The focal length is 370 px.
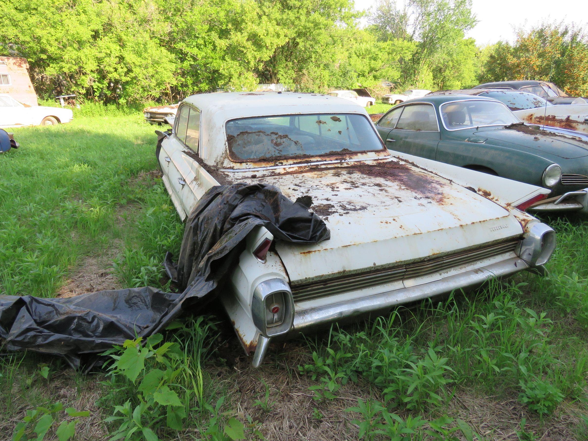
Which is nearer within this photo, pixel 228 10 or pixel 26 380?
pixel 26 380

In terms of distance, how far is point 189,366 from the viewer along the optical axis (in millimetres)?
2126

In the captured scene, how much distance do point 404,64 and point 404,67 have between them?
0.95 feet

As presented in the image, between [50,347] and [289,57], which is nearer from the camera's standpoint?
[50,347]

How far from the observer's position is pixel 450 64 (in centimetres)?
3333

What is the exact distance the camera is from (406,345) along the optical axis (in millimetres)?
2212

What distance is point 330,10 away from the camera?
19945 mm

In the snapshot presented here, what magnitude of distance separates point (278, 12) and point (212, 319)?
65.0 feet

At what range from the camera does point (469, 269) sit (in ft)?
8.18

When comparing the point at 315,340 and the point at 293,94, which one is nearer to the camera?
the point at 315,340

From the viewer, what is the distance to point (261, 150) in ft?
10.7

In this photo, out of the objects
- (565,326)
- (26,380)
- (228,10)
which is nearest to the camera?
(26,380)

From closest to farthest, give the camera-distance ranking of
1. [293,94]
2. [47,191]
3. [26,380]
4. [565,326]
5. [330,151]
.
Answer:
[26,380], [565,326], [330,151], [293,94], [47,191]

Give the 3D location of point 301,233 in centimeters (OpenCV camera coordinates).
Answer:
(4, 7, 212)

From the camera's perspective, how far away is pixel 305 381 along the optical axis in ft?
7.15

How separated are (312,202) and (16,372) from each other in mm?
2011

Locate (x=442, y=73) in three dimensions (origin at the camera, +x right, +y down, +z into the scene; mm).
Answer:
(14002, -13855, 34550)

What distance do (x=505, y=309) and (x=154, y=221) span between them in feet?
11.0

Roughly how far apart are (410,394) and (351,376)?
335mm

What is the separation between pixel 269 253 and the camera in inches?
81.8

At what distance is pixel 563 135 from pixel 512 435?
444 centimetres

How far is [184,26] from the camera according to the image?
59.6ft

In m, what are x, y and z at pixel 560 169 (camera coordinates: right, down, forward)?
(2.81, -0.54, 3.85)
